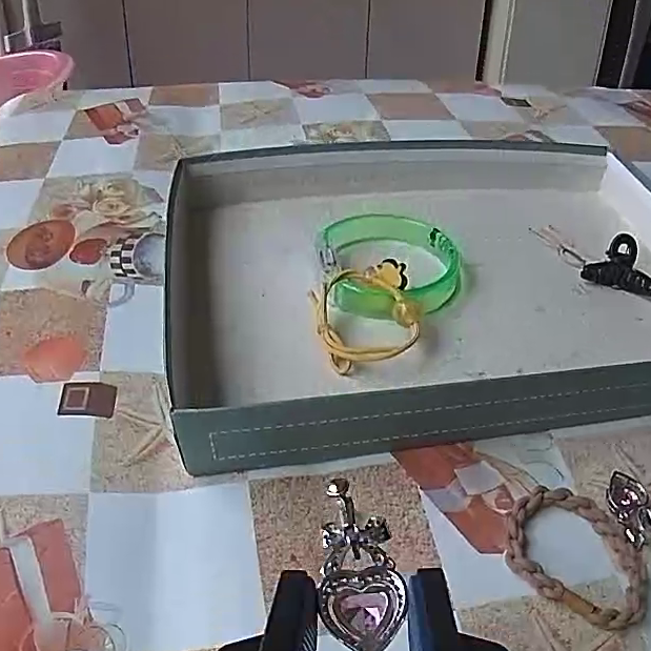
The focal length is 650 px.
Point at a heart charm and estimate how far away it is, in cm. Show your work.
Position in the image: (365, 603)
Edge pixels: (337, 637), (390, 566)
Size in the image = sqrt((390 - 337)^2 + (637 - 566)^2) = 89 px
True size: about 1.8 cm
Depth = focal length * true size / size in the image = 650 * 1.8 / 89 = 13.1 cm
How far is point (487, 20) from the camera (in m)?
1.388
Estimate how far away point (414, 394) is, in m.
0.234
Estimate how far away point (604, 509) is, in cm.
24.5
